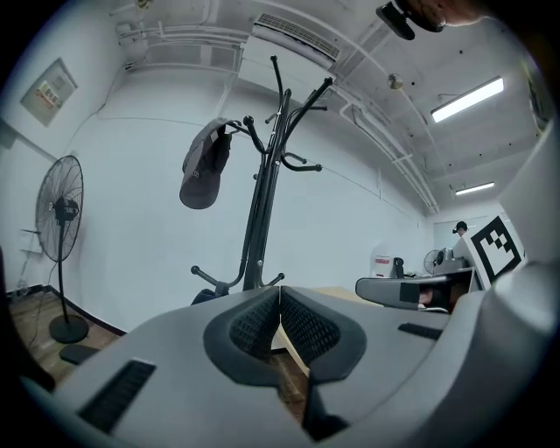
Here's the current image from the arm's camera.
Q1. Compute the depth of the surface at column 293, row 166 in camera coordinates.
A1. 0.348 m

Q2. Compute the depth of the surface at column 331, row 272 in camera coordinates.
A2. 1.499 m

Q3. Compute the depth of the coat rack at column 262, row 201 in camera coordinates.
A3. 0.310 m

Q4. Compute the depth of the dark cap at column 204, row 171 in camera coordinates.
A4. 0.366 m

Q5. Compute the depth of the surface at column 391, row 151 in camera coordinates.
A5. 1.833 m

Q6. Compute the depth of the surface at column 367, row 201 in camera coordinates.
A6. 1.962 m

